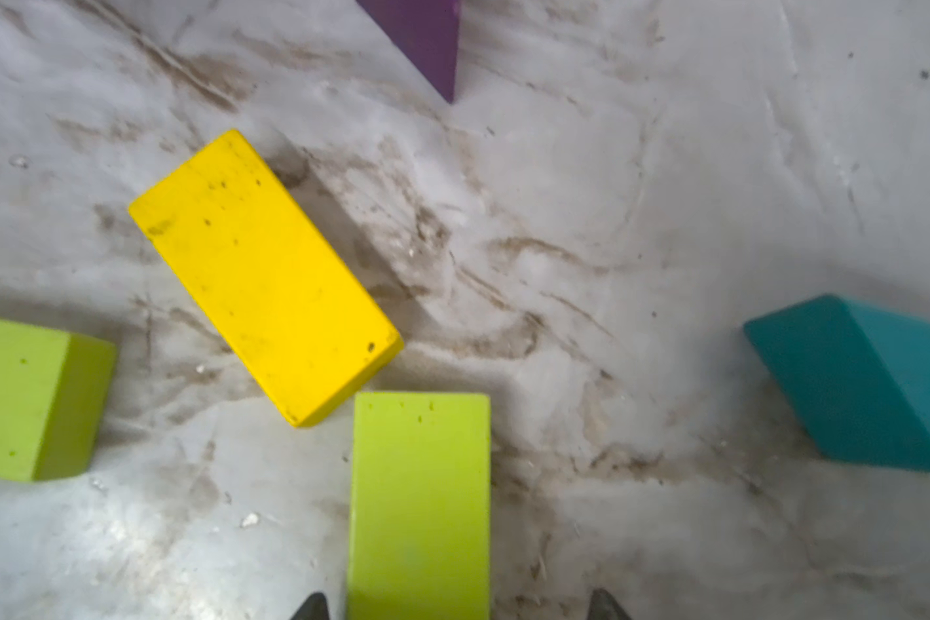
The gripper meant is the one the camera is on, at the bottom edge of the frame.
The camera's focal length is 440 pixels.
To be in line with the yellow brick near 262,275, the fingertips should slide 44 millimeters to the left.
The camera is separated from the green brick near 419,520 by 92 millimeters.
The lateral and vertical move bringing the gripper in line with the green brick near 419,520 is 9 millimeters to the left and 20 millimeters up.
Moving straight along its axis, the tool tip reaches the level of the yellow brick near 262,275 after 31 millimeters.
